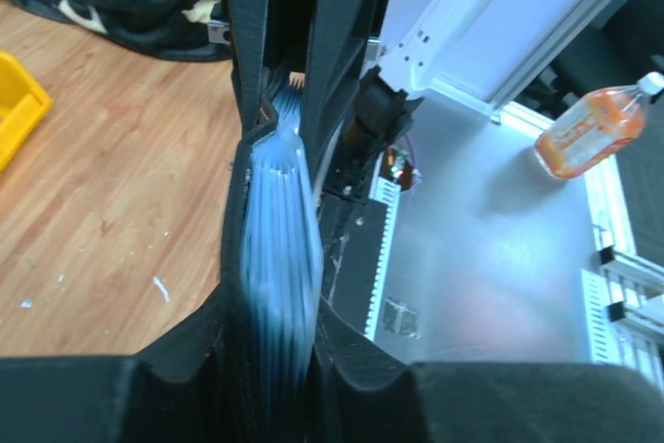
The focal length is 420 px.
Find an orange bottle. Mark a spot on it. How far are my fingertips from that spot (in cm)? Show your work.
Where the fingertips would meet: at (274, 290), depth ≈ 14.9 cm
Orange bottle: at (601, 123), depth ≈ 68.4 cm
Forward = object depth - fingertip depth = 68.4 - 14.9 = 53.5 cm
Right of the fingertips ≈ 53.4 cm
Down from the fingertips ≈ -20.6 cm
Total distance = √(forward² + right² + down²) = √(53.5² + 53.4² + (-20.6)²) = 78.3 cm
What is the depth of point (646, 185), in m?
2.434
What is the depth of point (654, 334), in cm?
64.4
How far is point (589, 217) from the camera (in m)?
0.766
